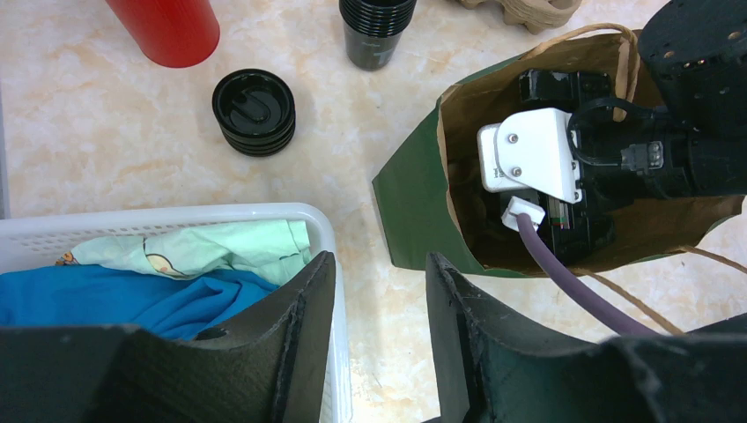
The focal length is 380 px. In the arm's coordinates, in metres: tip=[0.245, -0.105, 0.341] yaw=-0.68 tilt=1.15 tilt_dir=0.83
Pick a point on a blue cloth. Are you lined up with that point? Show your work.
Blue cloth: pixel (55, 295)
Going straight down, the gripper lands at: (347, 300)
Error right in the picture ≈ -0.274 m
Error up in the picture ≈ -0.002 m
Picture right, in the arm's axes = (cos(yaw), sin(yaw)) = (cos(-0.68), sin(-0.68)) = (0.778, -0.629)
Picture up, in the arm's axes = (-sin(yaw), cos(yaw)) = (0.629, 0.778)
Move = error right * picture right + error up * picture up = -0.274 * (0.778, -0.629) + (-0.002) * (0.629, 0.778) = (-0.214, 0.171) m
Goal = tip + move = (0.245, -0.105) + (-0.214, 0.171) = (0.031, 0.066) m
Length of the move = sqrt((-0.214)^2 + 0.171^2) = 0.274 m
Lined up (within 0.02 m)? 0.274 >= 0.02, so no
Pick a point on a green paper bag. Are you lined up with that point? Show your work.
Green paper bag: pixel (426, 182)
Going straight down, the gripper lands at: (347, 300)
Error right in the picture ≈ 0.048 m
Error up in the picture ≈ 0.075 m
Picture right, in the arm's axes = (cos(yaw), sin(yaw)) = (cos(-0.68), sin(-0.68)) = (0.778, -0.629)
Picture up, in the arm's axes = (-sin(yaw), cos(yaw)) = (0.629, 0.778)
Move = error right * picture right + error up * picture up = 0.048 * (0.778, -0.629) + 0.075 * (0.629, 0.778) = (0.085, 0.028) m
Goal = tip + move = (0.245, -0.105) + (0.085, 0.028) = (0.330, -0.077) m
Length of the move = sqrt(0.085^2 + 0.028^2) = 0.089 m
Lined up (within 0.02 m)? 0.089 >= 0.02, so no
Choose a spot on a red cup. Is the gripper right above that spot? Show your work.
Red cup: pixel (172, 26)
Going straight down, the gripper lands at: (347, 300)
Error right in the picture ≈ -0.211 m
Error up in the picture ≈ 0.300 m
Picture right, in the arm's axes = (cos(yaw), sin(yaw)) = (cos(-0.68), sin(-0.68)) = (0.778, -0.629)
Picture up, in the arm's axes = (-sin(yaw), cos(yaw)) = (0.629, 0.778)
Move = error right * picture right + error up * picture up = -0.211 * (0.778, -0.629) + 0.300 * (0.629, 0.778) = (0.025, 0.366) m
Goal = tip + move = (0.245, -0.105) + (0.025, 0.366) = (0.270, 0.261) m
Length of the move = sqrt(0.025^2 + 0.366^2) = 0.367 m
Lined up (within 0.02 m)? 0.367 >= 0.02, so no
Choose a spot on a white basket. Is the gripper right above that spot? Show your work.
White basket: pixel (37, 238)
Going straight down, the gripper lands at: (347, 300)
Error right in the picture ≈ -0.289 m
Error up in the picture ≈ 0.048 m
Picture right, in the arm's axes = (cos(yaw), sin(yaw)) = (cos(-0.68), sin(-0.68)) = (0.778, -0.629)
Picture up, in the arm's axes = (-sin(yaw), cos(yaw)) = (0.629, 0.778)
Move = error right * picture right + error up * picture up = -0.289 * (0.778, -0.629) + 0.048 * (0.629, 0.778) = (-0.195, 0.219) m
Goal = tip + move = (0.245, -0.105) + (-0.195, 0.219) = (0.050, 0.114) m
Length of the move = sqrt((-0.195)^2 + 0.219^2) = 0.293 m
Lined up (within 0.02 m)? 0.293 >= 0.02, so no
